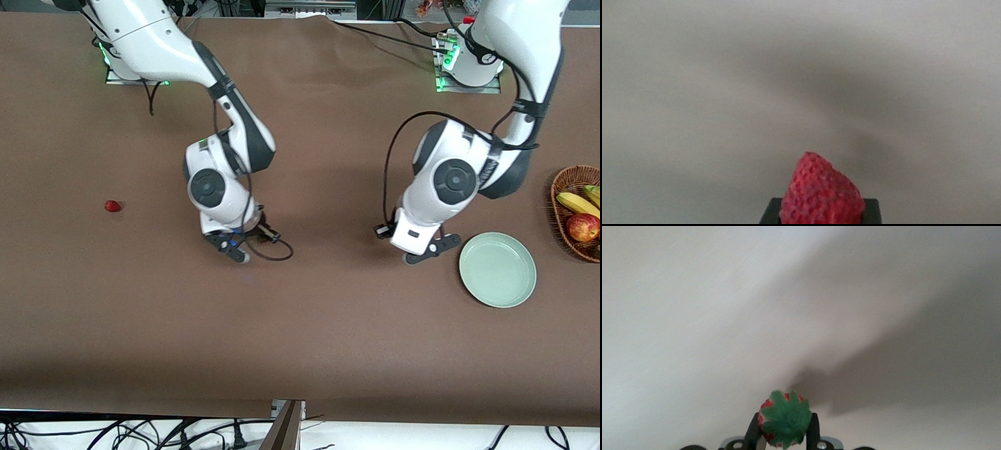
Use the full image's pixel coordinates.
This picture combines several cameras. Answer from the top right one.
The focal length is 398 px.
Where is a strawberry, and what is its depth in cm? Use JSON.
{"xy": [821, 212], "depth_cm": 13.3}
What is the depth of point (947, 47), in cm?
26.4
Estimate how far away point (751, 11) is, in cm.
25.7
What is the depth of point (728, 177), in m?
0.28
